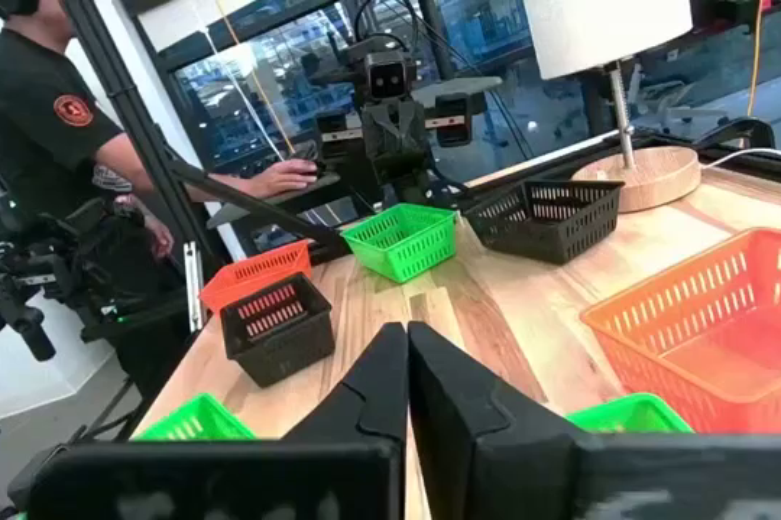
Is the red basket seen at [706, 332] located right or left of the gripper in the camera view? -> right
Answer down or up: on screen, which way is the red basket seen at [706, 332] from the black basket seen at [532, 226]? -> down
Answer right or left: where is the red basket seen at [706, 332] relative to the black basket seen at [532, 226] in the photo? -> right
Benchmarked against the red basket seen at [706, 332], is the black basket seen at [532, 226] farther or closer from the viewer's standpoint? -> farther
